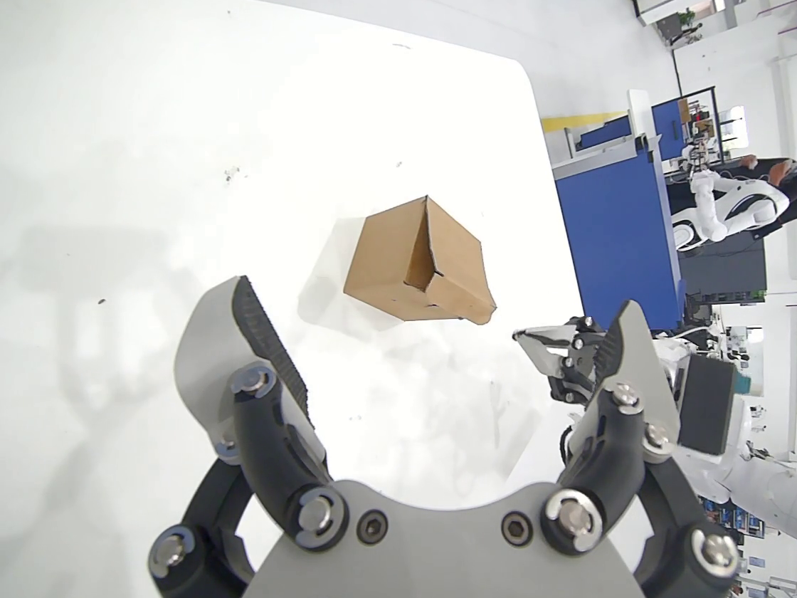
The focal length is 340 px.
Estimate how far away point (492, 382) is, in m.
0.473
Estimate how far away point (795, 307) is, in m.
5.407
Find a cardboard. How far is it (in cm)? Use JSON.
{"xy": [415, 265], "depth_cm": 26.3}
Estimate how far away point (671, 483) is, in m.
0.075
